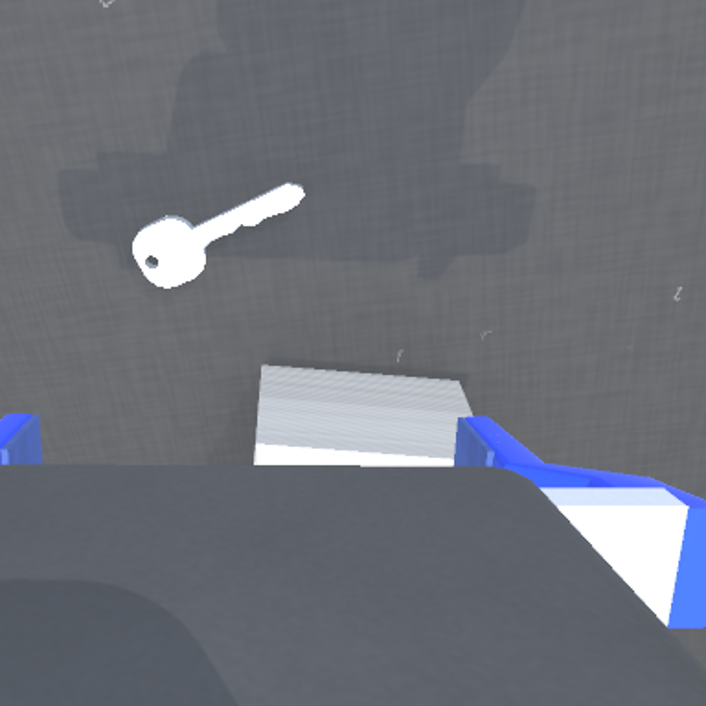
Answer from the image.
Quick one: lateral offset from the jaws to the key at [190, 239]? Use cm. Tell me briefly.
1.6 centimeters left, approximately.
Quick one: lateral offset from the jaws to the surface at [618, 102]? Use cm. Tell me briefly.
9.2 centimeters right, approximately.
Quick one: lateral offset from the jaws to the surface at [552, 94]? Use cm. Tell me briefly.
7.5 centimeters right, approximately.
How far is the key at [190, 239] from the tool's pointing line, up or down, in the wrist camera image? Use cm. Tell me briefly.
3.0 centimeters up.
